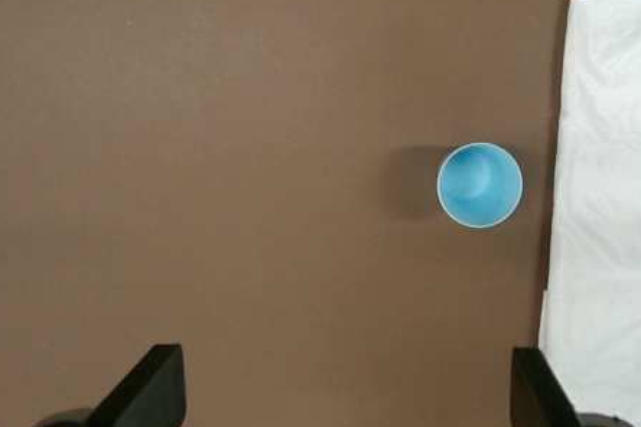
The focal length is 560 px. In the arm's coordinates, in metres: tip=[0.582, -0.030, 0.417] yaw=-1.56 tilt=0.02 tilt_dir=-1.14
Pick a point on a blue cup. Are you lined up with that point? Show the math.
Blue cup: at (480, 183)
Where the gripper would land: (367, 199)
Error right in the image: about 0.114 m
Error up in the image: about 0.016 m
Image right, in the arm's axes = (cos(yaw), sin(yaw)) = (cos(-1.56), sin(-1.56)) = (0.011, -1.000)
Image up, in the arm's axes = (-sin(yaw), cos(yaw)) = (1.000, 0.011)
Move = error right * image right + error up * image up = 0.114 * (0.011, -1.000) + 0.016 * (1.000, 0.011) = (0.017, -0.114) m
Goal = tip + move = (0.582, -0.030) + (0.017, -0.114) = (0.599, -0.144) m
Distance to move = sqrt(0.017^2 + (-0.114)^2) = 0.115 m
Lined up (within 0.02 m)? 0.115 >= 0.02, so no
